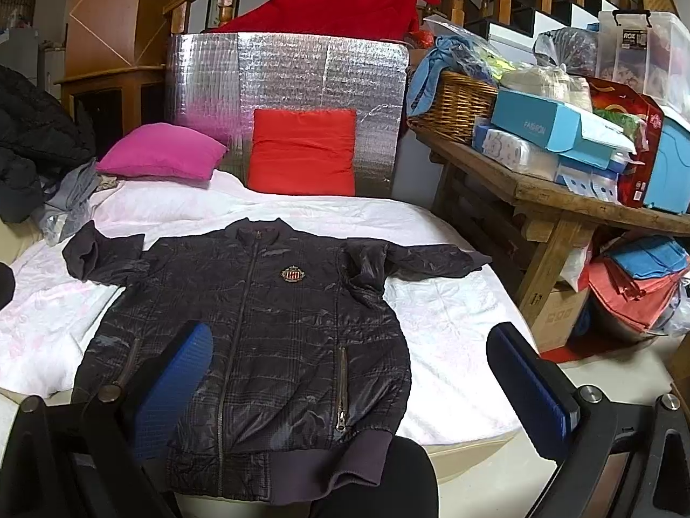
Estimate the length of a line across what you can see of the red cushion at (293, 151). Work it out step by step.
Actual size ≈ 38.3 cm
Opposite edges: (251, 151), (353, 152)
Size in the image = sqrt((353 - 251)^2 + (152 - 151)^2) = 102 px
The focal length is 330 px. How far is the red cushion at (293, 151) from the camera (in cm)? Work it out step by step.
Distance from the camera = focal length * actual size / size in the image = 330 * 38.3 / 102 = 123.9 cm
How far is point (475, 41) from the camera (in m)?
0.821
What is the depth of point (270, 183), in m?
1.126
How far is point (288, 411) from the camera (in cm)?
35.8
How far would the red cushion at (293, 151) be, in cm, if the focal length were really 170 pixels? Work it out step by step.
Distance from the camera = focal length * actual size / size in the image = 170 * 38.3 / 102 = 63.8 cm
